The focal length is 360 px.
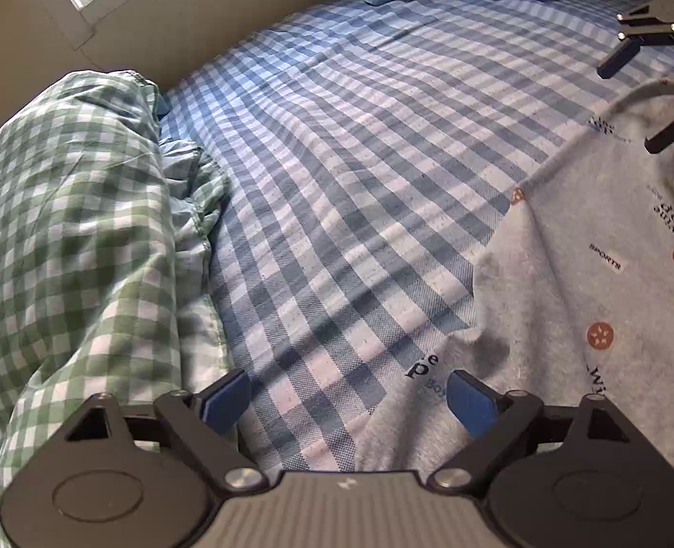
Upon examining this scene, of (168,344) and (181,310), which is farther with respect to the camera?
(181,310)

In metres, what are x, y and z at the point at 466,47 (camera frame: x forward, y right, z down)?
(0.356, 0.157, -0.283)

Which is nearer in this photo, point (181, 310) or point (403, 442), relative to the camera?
point (403, 442)

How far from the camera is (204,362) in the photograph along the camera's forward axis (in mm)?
188

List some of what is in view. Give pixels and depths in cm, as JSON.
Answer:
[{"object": "blue checked bed sheet", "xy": [368, 157], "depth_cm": 29.1}, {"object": "grey printed pants", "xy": [584, 291], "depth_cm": 17.6}, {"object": "green checked pillow", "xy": [65, 223], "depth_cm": 16.8}]

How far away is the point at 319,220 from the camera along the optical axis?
10.52 inches

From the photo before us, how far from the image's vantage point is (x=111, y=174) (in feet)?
0.67

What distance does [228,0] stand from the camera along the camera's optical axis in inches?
21.68

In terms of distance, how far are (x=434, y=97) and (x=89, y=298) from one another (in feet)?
1.09

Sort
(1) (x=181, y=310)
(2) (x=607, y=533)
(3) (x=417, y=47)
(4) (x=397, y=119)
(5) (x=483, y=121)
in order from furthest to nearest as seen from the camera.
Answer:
(3) (x=417, y=47) → (4) (x=397, y=119) → (5) (x=483, y=121) → (1) (x=181, y=310) → (2) (x=607, y=533)

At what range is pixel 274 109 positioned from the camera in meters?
0.39

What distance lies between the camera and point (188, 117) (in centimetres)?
47.5

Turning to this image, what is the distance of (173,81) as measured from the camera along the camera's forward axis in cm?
61.1

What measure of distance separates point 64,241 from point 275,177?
196mm

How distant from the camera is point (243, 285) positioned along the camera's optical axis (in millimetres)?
261

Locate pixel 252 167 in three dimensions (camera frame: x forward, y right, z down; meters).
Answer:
(0.337, -0.084, -0.106)

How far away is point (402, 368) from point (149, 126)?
301 millimetres

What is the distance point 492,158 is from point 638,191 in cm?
12.3
